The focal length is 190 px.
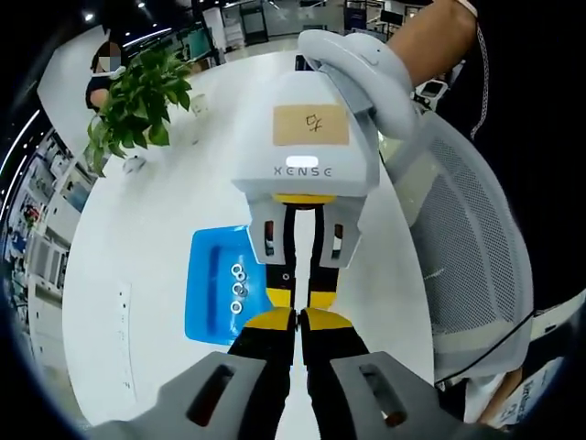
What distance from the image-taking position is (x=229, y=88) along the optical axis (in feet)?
2.320

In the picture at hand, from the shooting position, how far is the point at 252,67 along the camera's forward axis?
0.874 m

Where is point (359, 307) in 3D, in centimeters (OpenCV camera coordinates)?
(9.2, 12.7, 25.3)

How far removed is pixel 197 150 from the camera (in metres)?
0.473

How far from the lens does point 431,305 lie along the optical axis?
290 millimetres

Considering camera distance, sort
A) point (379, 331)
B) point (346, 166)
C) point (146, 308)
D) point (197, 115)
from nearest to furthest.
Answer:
point (346, 166)
point (379, 331)
point (146, 308)
point (197, 115)

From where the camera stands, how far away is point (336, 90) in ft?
0.198

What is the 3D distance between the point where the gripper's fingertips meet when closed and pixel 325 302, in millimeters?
40

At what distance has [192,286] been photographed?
24.4cm

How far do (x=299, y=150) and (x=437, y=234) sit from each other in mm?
371

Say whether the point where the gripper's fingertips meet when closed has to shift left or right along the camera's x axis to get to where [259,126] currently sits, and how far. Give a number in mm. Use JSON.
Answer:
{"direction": "left", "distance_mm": 17}

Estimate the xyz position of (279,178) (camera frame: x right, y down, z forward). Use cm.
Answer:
(-0.6, -1.4, 6.4)

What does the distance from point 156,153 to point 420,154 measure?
2.530 ft

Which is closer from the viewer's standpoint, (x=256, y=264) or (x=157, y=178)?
(x=256, y=264)

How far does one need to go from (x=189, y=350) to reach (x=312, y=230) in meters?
0.302

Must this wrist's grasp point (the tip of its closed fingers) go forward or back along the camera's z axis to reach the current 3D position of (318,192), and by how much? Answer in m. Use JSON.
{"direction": "back", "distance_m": 0.047}

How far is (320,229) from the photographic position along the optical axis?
14.3cm

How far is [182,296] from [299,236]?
23.6cm

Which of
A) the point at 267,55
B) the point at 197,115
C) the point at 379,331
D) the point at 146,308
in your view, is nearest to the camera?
the point at 379,331

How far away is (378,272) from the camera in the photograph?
0.275m

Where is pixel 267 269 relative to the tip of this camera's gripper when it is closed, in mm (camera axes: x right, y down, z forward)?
(-26, -21, 33)

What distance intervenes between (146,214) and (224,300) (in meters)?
0.325

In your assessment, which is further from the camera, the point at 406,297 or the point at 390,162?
the point at 390,162

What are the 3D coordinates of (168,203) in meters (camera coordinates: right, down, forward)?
(-0.306, -0.042, 0.390)

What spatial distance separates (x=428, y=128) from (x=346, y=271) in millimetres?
296

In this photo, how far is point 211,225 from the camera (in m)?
0.346
